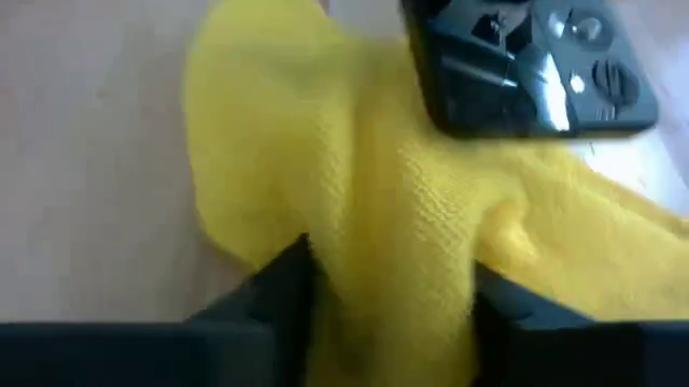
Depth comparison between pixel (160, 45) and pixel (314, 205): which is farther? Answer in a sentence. In terms of distance to the camera, between pixel (160, 45) and pixel (314, 205) the larger belongs to pixel (160, 45).
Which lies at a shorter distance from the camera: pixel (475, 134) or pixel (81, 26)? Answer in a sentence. For pixel (475, 134) versus pixel (81, 26), closer to the camera is pixel (475, 134).
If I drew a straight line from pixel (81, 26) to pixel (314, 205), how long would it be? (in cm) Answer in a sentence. distance from pixel (81, 26) to pixel (314, 205) is roughly 14.2 centimeters
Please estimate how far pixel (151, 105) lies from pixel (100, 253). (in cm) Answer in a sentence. The distance separating pixel (151, 105) and pixel (100, 253) is roughly 6.0 centimeters.
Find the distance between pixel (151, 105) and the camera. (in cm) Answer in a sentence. Pixel (151, 105) is at a depth of 13.6 centimeters.
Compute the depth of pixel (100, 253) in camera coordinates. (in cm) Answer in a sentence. Seen from the camera, pixel (100, 253) lies at a depth of 10.6 centimeters.
